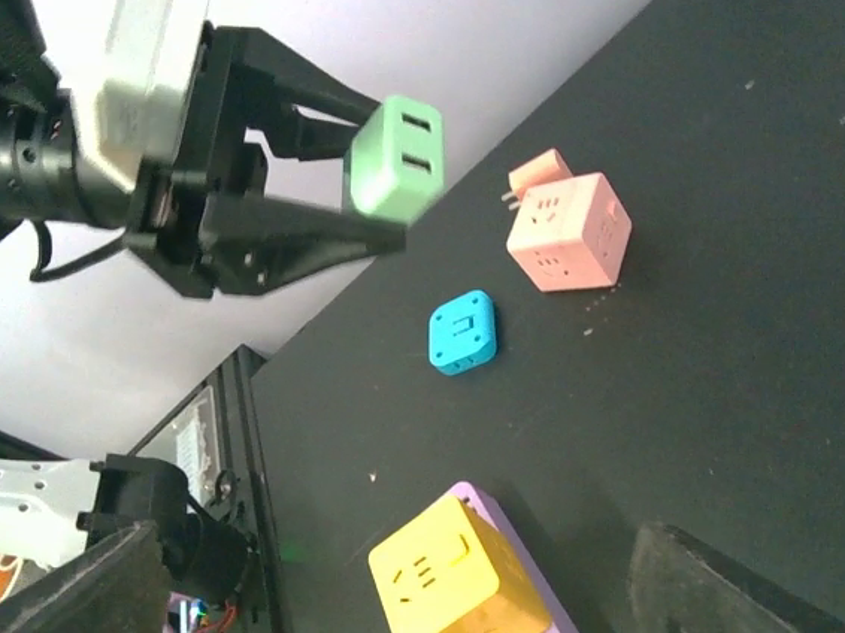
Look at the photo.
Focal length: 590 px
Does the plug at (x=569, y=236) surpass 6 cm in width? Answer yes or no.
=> yes
